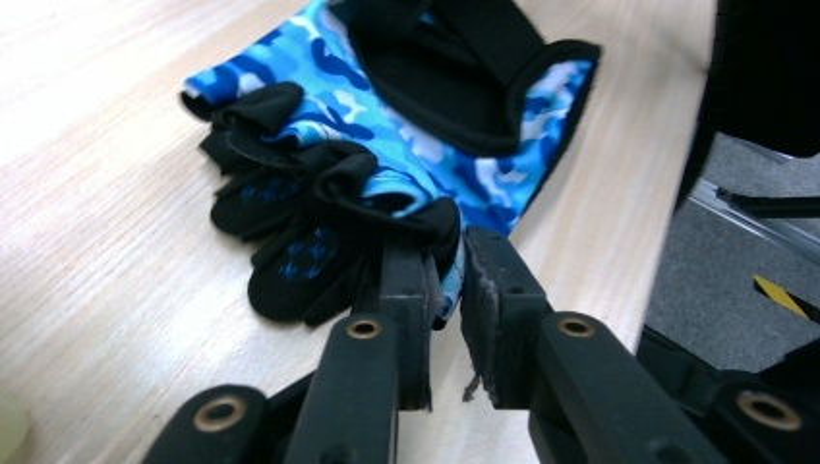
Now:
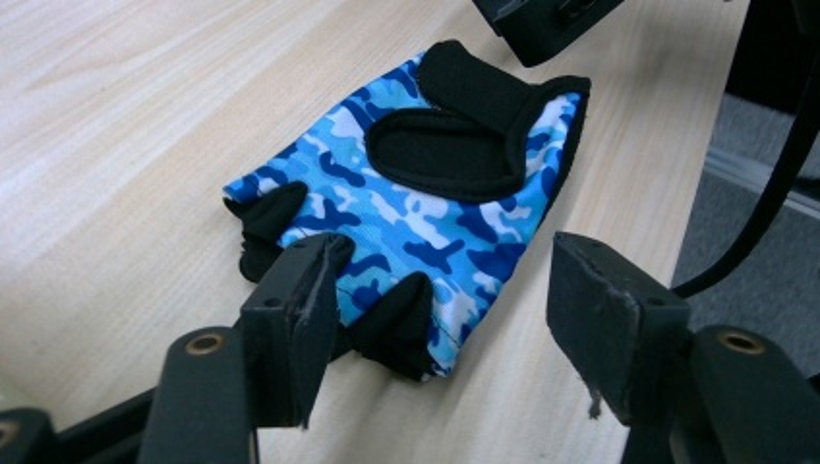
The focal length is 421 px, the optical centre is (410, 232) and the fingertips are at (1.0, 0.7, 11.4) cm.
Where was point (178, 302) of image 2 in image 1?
[136, 249]
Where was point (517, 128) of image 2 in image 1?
[520, 84]
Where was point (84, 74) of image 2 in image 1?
out of view
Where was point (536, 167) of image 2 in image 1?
[533, 132]
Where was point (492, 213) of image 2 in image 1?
[486, 171]
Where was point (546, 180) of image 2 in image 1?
[545, 148]
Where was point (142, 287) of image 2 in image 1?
[92, 230]
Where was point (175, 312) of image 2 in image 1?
[131, 259]
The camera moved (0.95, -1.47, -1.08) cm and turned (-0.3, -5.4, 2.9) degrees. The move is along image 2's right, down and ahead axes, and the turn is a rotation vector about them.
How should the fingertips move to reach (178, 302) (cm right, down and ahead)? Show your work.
Same point in image 1: (136, 249)
Lens distortion: small
Corrected for the turn = (136, 249) rotated by (0.3, 5.4, -2.9) degrees = (190, 258)
Shift in y = 258 - 302 = -44 px
Pixels from centre = 258 - 232 = 26 px
Depth = (focal length × move down - pixels from centre × move ahead) / shift = (421 × (-1.47) - 26 × (-1.08)) / (-44) = (-618.87 - (-28.08)) / (-44) = -590.79 / (-44) = 13.4 cm
Right of the camera = (x - centre x) × depth / focal length = (178 - 410) × 13.4 / 421 = -7.4 cm
Down from the camera = (y - centre y) × depth / focal length = (302 - 232) × 13.4 / 421 = 2.2 cm
Offset = (right, down, depth) - fingertips = (-7.4, 2.2, 13.4) - (1.0, 0.7, 11.4) = (-8.4, 1.5, 2.0) cm
Would the fingertips close on that exact spot? no
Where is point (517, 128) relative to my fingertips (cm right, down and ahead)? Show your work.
Same point in image 1: (520, 84)
Lens distortion: small
Corrected for the turn = (520, 84) rotated by (0.3, 5.4, -2.9) degrees = (556, 71)
Shift in y = 71 - 128 = -57 px
Pixels from centre = 71 - 232 = -161 px
Depth = (focal length × move down - pixels from centre × move ahead) / shift = (421 × (-1.47) - (-161) × (-1.08)) / (-57) = (-618.87 - 173.88) / (-57) = -792.75 / (-57) = 13.9 cm
Right of the camera = (x - centre x) × depth / focal length = (517 - 410) × 13.9 / 421 = 3.5 cm
Down from the camera = (y - centre y) × depth / focal length = (128 - 232) × 13.9 / 421 = -3.4 cm
Offset = (right, down, depth) - fingertips = (3.5, -3.4, 13.9) - (1.0, 0.7, 11.4) = (2.5, -4.1, 2.5) cm
Would the fingertips close on that exact spot? no
